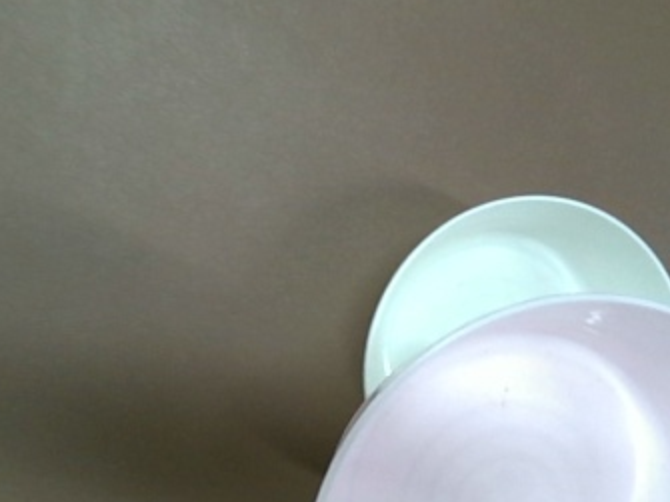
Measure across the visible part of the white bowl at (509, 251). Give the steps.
Real span: about 10.5 cm
Edges: (374, 313), (638, 238)
Span in the image = sqrt((638 - 374)^2 + (313 - 238)^2) = 274 px
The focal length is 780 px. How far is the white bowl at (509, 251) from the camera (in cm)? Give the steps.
Distance = focal length * real span / span in the image = 780 * 10.5 / 274 = 29.9 cm
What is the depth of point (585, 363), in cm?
19.3
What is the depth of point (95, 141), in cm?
27.4
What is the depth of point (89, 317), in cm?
27.8
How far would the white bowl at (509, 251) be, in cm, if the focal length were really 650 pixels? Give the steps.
Distance = focal length * real span / span in the image = 650 * 10.5 / 274 = 24.9 cm
